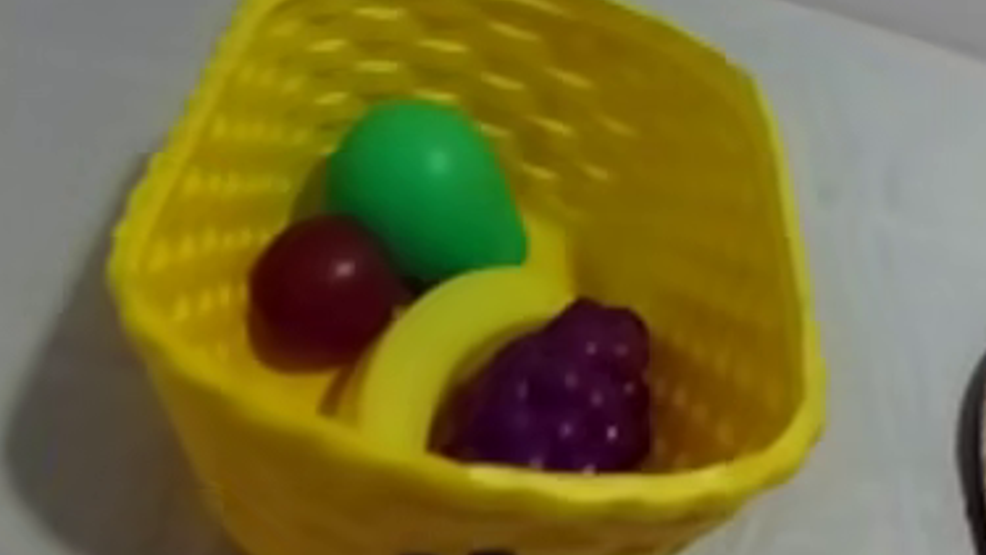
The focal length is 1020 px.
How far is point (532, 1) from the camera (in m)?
0.367
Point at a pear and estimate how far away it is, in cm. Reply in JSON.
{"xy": [424, 185], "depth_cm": 35.7}
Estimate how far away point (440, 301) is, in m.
0.348
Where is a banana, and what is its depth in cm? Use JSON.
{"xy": [429, 343], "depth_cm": 33.5}
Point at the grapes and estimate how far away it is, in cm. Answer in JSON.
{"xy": [561, 393], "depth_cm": 28.7}
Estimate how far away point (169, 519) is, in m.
0.302
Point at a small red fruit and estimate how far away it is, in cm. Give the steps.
Pixel: (319, 285)
Endpoints: (260, 354), (374, 241)
Span in pixels = √((374 - 260)² + (354 - 241)²) = 161 px
Actual span ≈ 5.4 cm
Depth = focal length × actual span / span in pixels = 1020 × 5.4 / 161 = 34.2 cm
